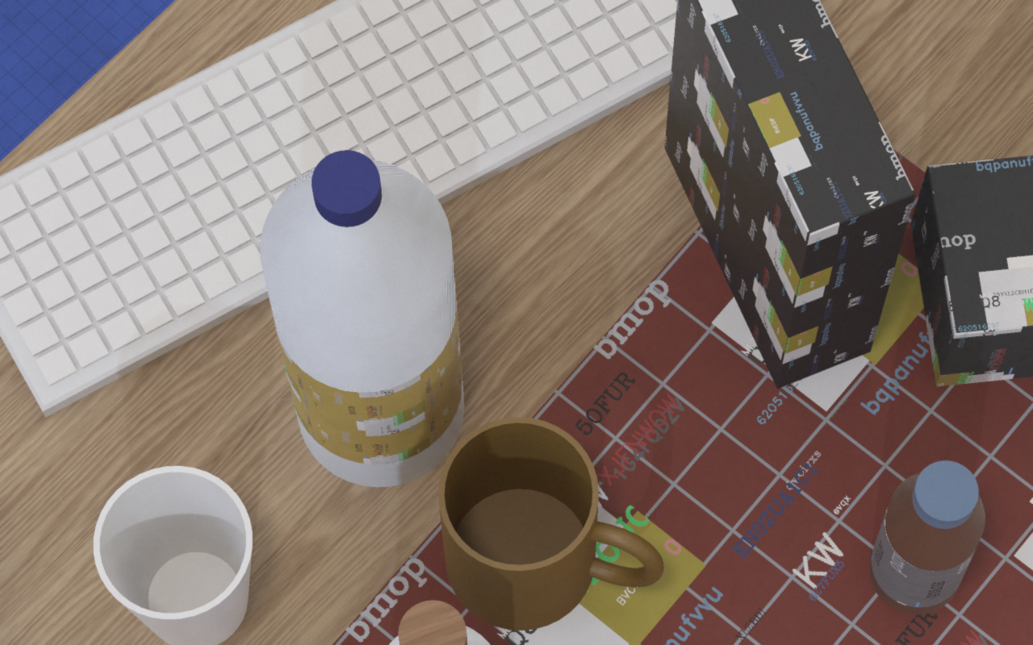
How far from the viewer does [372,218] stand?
1407 mm

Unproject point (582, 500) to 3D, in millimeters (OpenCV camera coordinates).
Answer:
(33, 90, 1620)

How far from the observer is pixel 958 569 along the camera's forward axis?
1.578m

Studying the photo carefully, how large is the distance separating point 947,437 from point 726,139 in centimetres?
22.0

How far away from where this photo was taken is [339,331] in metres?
1.453

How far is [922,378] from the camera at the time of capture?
1.690 m

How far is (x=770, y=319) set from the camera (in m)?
1.637

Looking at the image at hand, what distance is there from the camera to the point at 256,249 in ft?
5.579

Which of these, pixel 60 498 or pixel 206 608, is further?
pixel 60 498

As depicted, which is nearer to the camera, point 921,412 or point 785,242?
point 785,242

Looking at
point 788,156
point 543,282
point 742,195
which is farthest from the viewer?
point 543,282

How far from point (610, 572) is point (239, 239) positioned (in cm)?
27.1

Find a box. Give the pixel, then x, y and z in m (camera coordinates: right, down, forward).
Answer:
(786, 176), at (0.125, -0.068, 1.490)

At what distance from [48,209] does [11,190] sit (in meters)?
0.023

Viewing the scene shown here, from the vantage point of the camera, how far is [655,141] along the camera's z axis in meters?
1.738

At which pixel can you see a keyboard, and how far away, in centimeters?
[241,128], 172.4 centimeters

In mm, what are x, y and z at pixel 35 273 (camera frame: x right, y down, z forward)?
(-254, -26, 1697)

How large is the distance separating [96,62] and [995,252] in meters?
1.138

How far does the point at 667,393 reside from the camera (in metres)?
1.689
